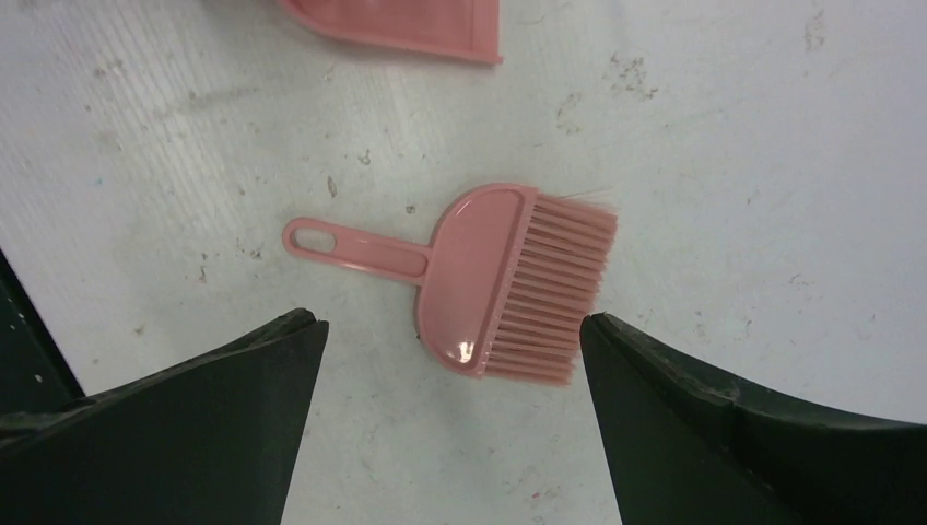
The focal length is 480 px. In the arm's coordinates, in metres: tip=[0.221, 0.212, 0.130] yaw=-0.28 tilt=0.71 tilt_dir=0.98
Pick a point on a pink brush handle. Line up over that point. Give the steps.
Pink brush handle: at (380, 256)
Going straight down, the gripper lands at: (395, 248)
Gap right in the picture: about -0.008 m
Gap up in the picture: about -0.003 m
Picture right, in the arm's axes = (cos(yaw), sin(yaw)) = (cos(-0.28), sin(-0.28)) = (0.961, -0.276)
Picture up, in the arm's axes = (-sin(yaw), cos(yaw)) = (0.276, 0.961)
Move = gap right * picture right + gap up * picture up = -0.008 * (0.961, -0.276) + (-0.003) * (0.276, 0.961) = (-0.009, -0.001) m
Goal = tip + move = (0.221, 0.212) + (-0.009, -0.001) = (0.212, 0.211) m
Distance to move = sqrt((-0.009)^2 + (-0.001)^2) = 0.009 m
Already lined up (within 0.02 m)? 0.009 < 0.02, so yes
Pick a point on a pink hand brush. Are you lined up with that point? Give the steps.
Pink hand brush: at (506, 270)
Going straight down, the gripper lands at: (395, 248)
Gap right in the picture: about 0.067 m
Gap up in the picture: about -0.015 m
Picture right, in the arm's axes = (cos(yaw), sin(yaw)) = (cos(-0.28), sin(-0.28)) = (0.961, -0.276)
Picture up, in the arm's axes = (-sin(yaw), cos(yaw)) = (0.276, 0.961)
Move = gap right * picture right + gap up * picture up = 0.067 * (0.961, -0.276) + (-0.015) * (0.276, 0.961) = (0.060, -0.033) m
Goal = tip + move = (0.221, 0.212) + (0.060, -0.033) = (0.281, 0.179) m
Distance to move = sqrt(0.060^2 + (-0.033)^2) = 0.068 m
Lined up (within 0.02 m)? 0.068 >= 0.02, so no
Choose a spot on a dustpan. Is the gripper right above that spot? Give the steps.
Dustpan: at (448, 27)
Going straight down, the gripper lands at: (395, 248)
Gap right in the picture: about 0.031 m
Gap up in the picture: about 0.121 m
Picture right, in the arm's axes = (cos(yaw), sin(yaw)) = (cos(-0.28), sin(-0.28)) = (0.961, -0.276)
Picture up, in the arm's axes = (-sin(yaw), cos(yaw)) = (0.276, 0.961)
Move = gap right * picture right + gap up * picture up = 0.031 * (0.961, -0.276) + 0.121 * (0.276, 0.961) = (0.063, 0.108) m
Goal = tip + move = (0.221, 0.212) + (0.063, 0.108) = (0.284, 0.320) m
Distance to move = sqrt(0.063^2 + 0.108^2) = 0.125 m
Lined up (within 0.02 m)? 0.125 >= 0.02, so no
